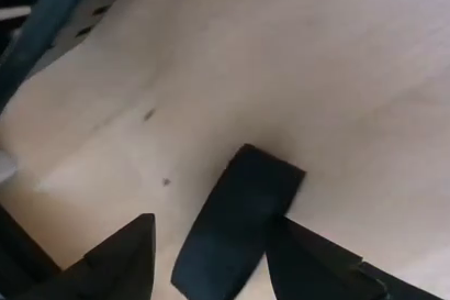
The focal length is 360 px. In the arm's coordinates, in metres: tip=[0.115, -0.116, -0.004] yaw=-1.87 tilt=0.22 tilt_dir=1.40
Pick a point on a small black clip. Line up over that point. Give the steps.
Small black clip: at (234, 231)
Going straight down, the gripper lands at: (212, 217)
Offset right in the image ≈ 0.008 m
Offset up in the image ≈ -0.004 m
Image right, in the arm's axes = (cos(yaw), sin(yaw)) = (cos(-1.87), sin(-1.87)) = (-0.295, -0.956)
Image up, in the arm's axes = (-sin(yaw), cos(yaw)) = (0.956, -0.295)
Move = offset right × image right + offset up × image up = 0.008 × (-0.295, -0.956) + (-0.004) × (0.956, -0.295) = (-0.006, -0.006) m
Goal = tip + move = (0.115, -0.116) + (-0.006, -0.006) = (0.109, -0.122) m
Distance to move = √((-0.006)² + (-0.006)²) = 0.008 m
Lined up already (within 0.02 m)? 0.008 < 0.02, so yes
